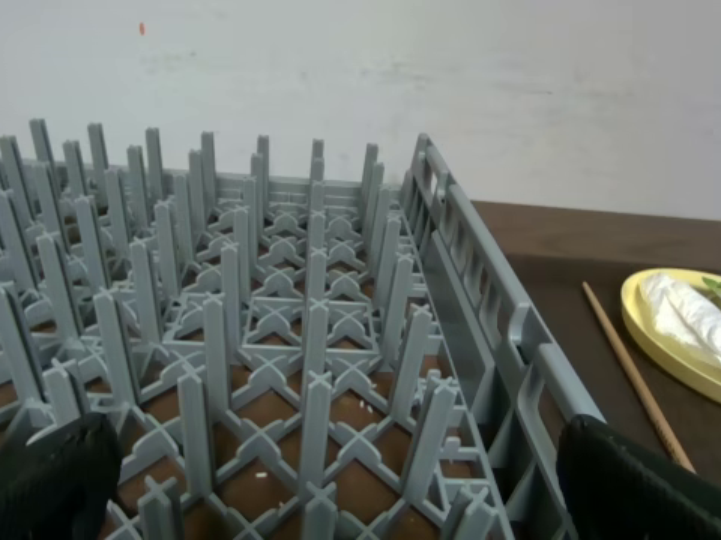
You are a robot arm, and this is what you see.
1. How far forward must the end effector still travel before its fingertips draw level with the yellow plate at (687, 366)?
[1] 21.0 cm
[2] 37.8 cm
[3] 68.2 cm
1
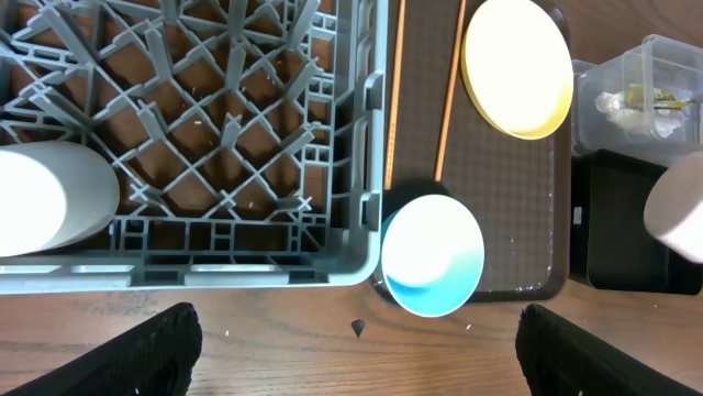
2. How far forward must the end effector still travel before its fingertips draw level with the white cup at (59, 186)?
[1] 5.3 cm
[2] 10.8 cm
2
